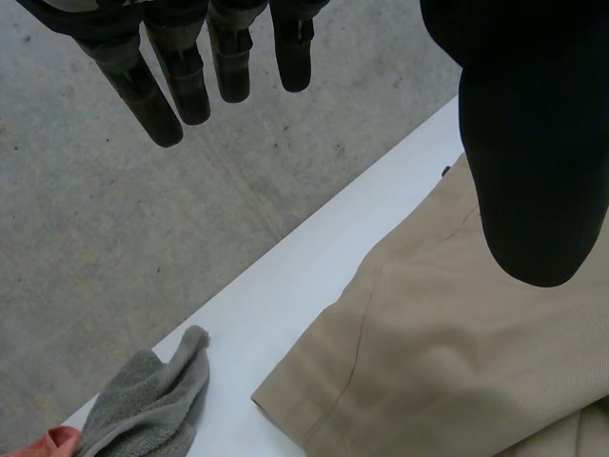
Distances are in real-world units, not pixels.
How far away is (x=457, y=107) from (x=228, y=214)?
1.807ft

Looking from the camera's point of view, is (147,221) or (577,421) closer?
(577,421)

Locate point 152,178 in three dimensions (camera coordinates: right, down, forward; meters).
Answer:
(-0.268, -0.093, 0.653)

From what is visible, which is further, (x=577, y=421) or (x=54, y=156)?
(x=54, y=156)

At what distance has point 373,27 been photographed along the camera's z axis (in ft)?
2.587

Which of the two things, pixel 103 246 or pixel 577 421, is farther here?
pixel 103 246

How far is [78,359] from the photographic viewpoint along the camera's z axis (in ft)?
2.077

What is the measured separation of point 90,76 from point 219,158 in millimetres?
240

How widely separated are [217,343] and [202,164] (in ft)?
1.071

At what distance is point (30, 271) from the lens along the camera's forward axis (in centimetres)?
59.4

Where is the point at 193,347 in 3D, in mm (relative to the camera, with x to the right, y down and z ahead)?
(-145, 151, 484)

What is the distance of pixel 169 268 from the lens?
67.8 cm

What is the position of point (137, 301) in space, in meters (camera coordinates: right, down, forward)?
(-0.298, 0.124, 0.661)

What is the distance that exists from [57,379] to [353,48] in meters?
0.831

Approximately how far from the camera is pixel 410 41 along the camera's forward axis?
832 millimetres

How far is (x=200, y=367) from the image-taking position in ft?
1.491

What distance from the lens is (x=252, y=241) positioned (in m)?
0.736

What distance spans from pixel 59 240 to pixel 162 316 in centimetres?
21.3

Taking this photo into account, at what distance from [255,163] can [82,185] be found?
0.298 meters

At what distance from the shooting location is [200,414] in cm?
40.0

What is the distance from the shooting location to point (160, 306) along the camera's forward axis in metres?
0.677
